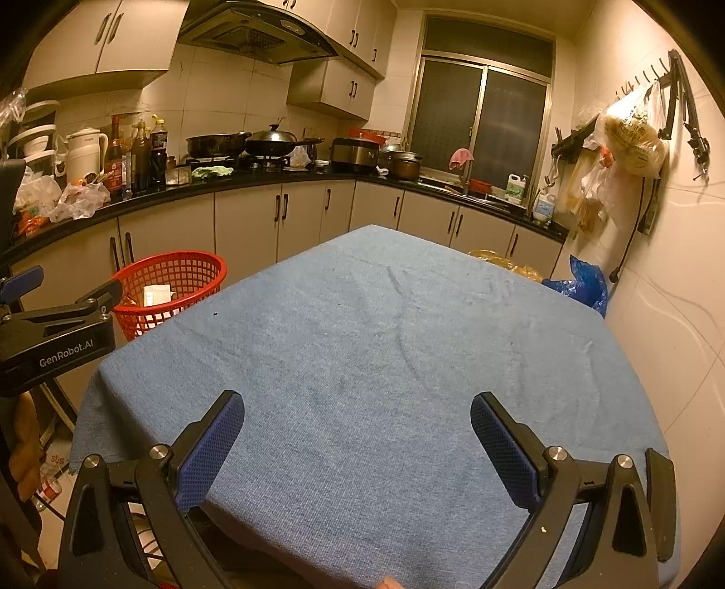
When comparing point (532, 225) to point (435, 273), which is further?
point (532, 225)

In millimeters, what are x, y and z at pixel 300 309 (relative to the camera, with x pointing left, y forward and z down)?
(68, 331, -4)

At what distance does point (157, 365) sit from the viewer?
208 mm

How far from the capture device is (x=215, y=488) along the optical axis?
0.136 m

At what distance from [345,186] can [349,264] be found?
1.405 m

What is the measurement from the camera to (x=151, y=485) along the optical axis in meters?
0.047

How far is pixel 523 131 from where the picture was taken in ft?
5.148

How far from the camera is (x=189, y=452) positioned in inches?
2.52

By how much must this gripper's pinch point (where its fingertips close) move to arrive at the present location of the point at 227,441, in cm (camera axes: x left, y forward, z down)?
(5.0, -4.1, 1.2)

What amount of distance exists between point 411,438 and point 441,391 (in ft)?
0.223

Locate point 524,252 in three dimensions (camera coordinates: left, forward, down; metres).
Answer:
(-1.033, 1.462, -0.374)

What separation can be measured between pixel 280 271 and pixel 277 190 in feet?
3.100

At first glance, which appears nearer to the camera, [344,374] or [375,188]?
[344,374]

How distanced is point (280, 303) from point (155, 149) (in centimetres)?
93.4

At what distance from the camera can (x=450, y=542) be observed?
0.127m

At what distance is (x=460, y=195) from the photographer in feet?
5.034

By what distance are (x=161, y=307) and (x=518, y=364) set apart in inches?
17.47

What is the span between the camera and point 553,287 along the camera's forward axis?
0.791 m

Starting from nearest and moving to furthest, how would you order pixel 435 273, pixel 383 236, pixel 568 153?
pixel 435 273
pixel 383 236
pixel 568 153

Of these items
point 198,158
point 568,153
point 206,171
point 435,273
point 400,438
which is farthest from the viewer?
point 568,153

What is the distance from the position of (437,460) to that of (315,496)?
9.7 cm

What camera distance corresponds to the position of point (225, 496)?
134 millimetres

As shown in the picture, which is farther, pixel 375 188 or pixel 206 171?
pixel 375 188

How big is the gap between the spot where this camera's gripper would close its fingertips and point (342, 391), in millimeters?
111

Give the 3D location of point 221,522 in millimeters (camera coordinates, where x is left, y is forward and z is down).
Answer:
(83, 118, 128)

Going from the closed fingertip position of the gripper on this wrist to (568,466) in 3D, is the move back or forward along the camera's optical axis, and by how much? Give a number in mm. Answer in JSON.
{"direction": "back", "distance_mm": 75}

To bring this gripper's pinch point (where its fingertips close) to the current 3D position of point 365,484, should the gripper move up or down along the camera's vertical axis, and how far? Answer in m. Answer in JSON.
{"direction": "down", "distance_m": 0.080}
